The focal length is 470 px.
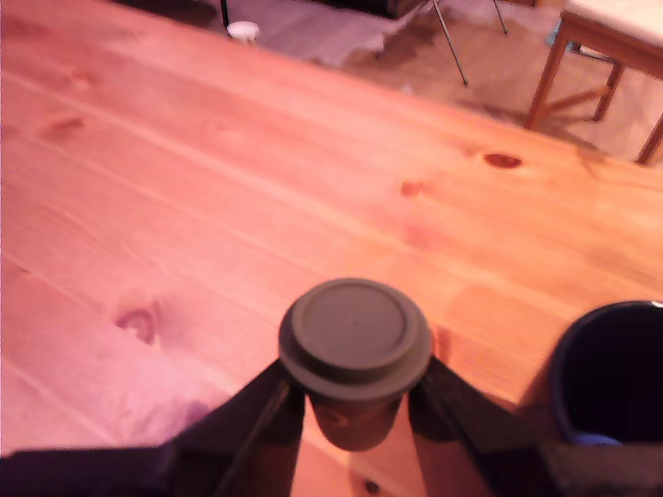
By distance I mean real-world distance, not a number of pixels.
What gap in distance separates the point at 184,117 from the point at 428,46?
206.3 centimetres

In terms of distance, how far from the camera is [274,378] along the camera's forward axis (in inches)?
4.12

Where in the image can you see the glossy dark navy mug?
(612, 374)

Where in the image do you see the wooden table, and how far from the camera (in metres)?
[206,187], 0.345 metres

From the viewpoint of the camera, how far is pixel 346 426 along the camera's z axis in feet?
0.384

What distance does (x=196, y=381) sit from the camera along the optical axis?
24.0cm

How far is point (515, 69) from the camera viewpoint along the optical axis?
6.702ft

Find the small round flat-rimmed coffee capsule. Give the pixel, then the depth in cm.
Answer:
(354, 337), 10.5 cm

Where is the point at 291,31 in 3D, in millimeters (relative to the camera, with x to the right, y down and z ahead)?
(-209, -1077, 2282)

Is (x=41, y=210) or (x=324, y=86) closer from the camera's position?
(x=41, y=210)

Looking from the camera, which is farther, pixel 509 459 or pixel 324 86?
pixel 324 86

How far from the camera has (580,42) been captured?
129.8 centimetres

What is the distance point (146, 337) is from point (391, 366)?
197mm

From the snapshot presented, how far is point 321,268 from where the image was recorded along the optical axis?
294 millimetres

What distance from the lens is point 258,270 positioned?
0.956 ft

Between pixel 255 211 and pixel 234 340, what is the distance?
0.105m

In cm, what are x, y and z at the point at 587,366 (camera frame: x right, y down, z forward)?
(9.7, 4.3, 18.0)

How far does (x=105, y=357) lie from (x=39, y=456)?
21.4 cm

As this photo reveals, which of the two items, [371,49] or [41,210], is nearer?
[41,210]

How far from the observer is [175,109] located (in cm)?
41.7
